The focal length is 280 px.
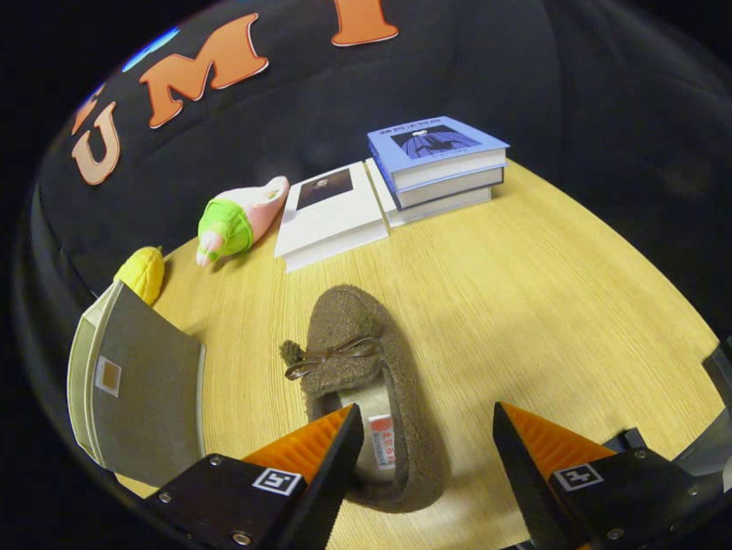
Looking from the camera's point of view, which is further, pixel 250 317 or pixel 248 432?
pixel 250 317

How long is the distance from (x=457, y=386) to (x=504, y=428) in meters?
0.115

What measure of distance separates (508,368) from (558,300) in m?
0.098

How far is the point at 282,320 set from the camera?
343mm

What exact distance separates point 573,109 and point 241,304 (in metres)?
0.954

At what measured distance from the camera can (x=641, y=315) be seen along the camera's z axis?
0.178 meters

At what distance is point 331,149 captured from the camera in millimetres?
668

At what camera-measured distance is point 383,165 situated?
36.9 cm

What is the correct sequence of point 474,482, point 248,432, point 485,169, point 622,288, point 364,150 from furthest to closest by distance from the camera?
point 364,150 → point 485,169 → point 248,432 → point 622,288 → point 474,482

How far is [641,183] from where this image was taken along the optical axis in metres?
0.434

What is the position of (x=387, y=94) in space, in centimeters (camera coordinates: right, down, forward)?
(2.2, -51.3, 57.2)

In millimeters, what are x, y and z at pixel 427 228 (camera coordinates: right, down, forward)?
(83, -74, 381)

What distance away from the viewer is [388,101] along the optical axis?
0.584 m

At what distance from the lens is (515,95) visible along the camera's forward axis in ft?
1.788

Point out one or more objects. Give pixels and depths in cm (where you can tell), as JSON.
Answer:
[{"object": "table", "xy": [558, 316], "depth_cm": 21.9}, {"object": "bumpy yellow toy", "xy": [142, 272]}, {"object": "flat white book", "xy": [327, 218], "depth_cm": 41.7}, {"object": "brown shoe", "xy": [371, 394], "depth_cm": 19.5}, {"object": "box", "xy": [133, 394]}, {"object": "thin shiny bow", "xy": [327, 355], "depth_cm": 19.6}]

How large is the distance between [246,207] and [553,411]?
1.672 ft

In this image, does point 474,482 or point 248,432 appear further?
point 248,432

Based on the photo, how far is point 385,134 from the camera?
0.469m
